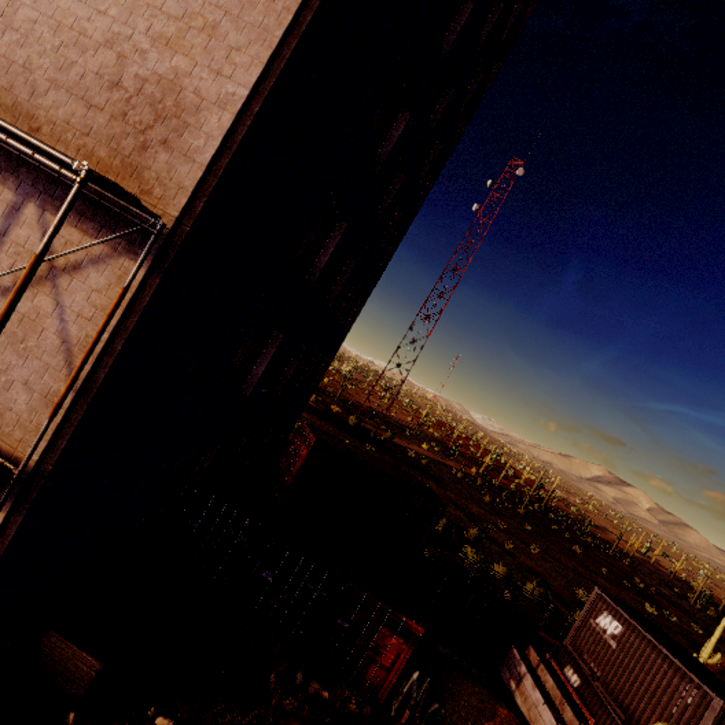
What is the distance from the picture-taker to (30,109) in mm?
6445

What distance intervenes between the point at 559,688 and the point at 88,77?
21490 mm

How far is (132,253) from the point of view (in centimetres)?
623

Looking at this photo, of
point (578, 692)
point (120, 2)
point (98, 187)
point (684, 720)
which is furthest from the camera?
point (578, 692)

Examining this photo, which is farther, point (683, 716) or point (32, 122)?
point (683, 716)

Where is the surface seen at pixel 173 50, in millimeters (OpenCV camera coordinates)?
(-2744, -4523, 6372)

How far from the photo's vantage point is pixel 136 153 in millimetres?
6312

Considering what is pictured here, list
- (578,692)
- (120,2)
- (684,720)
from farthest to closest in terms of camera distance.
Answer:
(578,692) > (684,720) > (120,2)

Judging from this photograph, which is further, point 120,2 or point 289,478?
point 289,478

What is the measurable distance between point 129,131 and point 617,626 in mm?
20181

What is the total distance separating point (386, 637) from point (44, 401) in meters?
10.8

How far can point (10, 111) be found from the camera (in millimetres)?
6460

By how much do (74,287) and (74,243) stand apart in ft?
2.11

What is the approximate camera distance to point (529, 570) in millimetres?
51507

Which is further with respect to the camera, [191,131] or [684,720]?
[684,720]

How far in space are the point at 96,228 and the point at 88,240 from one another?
21 centimetres

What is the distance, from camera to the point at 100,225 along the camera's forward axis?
6.28 m

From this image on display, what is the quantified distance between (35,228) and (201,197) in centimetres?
247

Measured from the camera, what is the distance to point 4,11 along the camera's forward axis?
258 inches

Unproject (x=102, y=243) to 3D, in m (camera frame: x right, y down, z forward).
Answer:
(-3.75, -1.70, 6.26)

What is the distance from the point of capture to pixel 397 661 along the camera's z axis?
12217mm

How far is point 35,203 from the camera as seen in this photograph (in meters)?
6.35

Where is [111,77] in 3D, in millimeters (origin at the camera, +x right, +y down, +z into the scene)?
(-3671, -4160, 6401)
